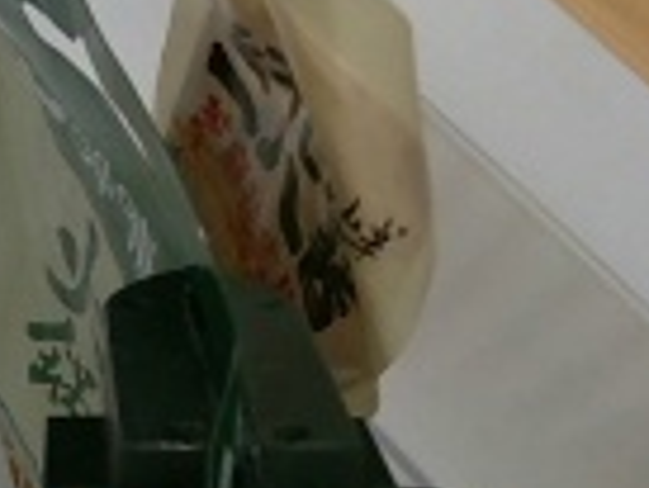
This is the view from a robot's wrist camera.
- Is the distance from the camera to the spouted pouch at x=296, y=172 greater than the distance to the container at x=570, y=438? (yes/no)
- no
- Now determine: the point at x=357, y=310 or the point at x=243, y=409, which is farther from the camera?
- the point at x=357, y=310
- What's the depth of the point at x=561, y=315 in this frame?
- 21.9 cm
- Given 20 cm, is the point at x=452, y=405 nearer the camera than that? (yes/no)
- no
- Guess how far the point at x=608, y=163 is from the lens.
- 34.3 cm
